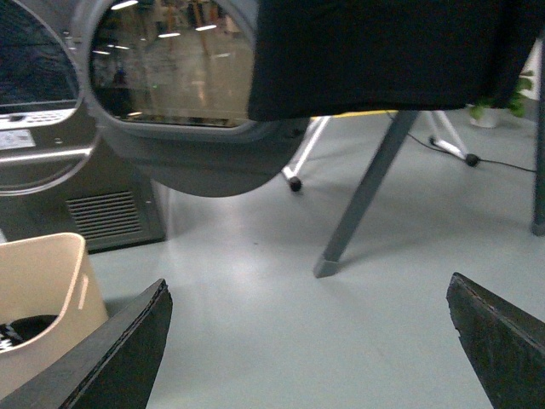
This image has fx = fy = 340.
### how much further is the spot at [326, 250] than the spot at [68, 376] from the cam
Use inches. Just the number.
31.7

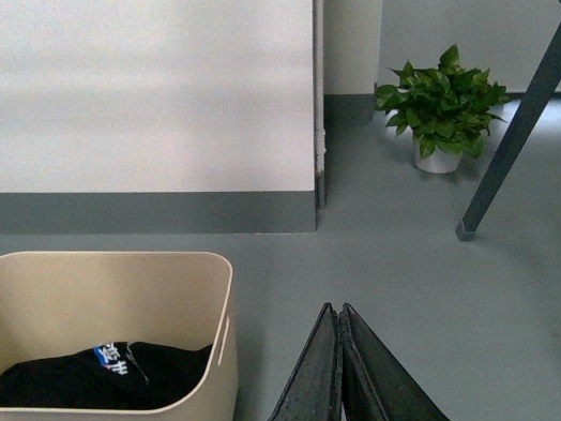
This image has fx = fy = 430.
### how much further is the spot at [490, 183] than the spot at [541, 74] from the cam
Use inches. Just the number.
7.9

